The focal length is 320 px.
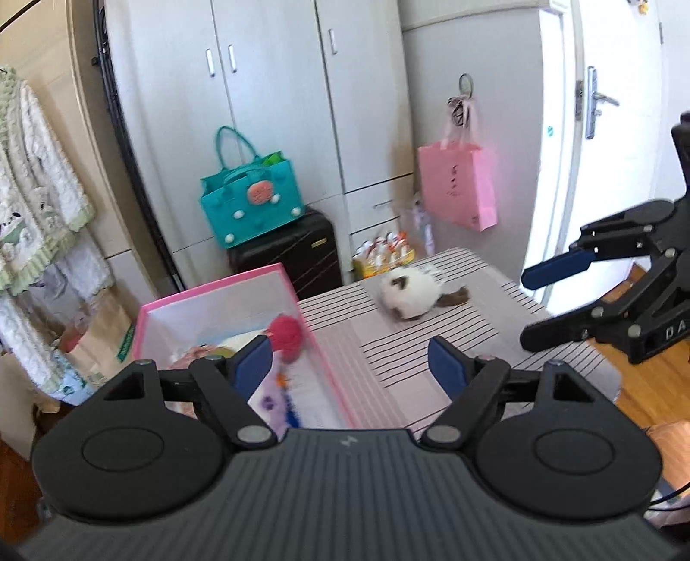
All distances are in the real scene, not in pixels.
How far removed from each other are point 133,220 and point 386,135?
107.2cm

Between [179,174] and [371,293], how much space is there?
0.80 meters

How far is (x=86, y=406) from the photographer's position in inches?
2.21

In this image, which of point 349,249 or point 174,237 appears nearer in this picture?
point 174,237

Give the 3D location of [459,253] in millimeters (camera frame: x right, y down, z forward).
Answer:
(213, -27, 590)

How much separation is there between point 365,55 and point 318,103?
0.27 meters

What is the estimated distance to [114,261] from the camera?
3.359 feet

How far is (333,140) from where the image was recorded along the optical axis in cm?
113.2

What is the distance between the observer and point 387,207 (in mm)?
1389

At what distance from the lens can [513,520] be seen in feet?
0.11

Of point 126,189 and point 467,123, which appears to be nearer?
point 467,123

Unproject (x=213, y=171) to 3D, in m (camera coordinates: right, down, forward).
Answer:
(-0.452, -0.319, 0.987)

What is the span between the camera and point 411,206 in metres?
1.38

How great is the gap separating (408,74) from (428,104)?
184mm

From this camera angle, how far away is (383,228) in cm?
143.8

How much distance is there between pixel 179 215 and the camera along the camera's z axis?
996 mm

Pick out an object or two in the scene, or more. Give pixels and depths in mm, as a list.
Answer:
- pink box (216, 298): 407 mm
- red plush (286, 331): 375 mm

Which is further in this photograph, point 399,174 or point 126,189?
point 399,174
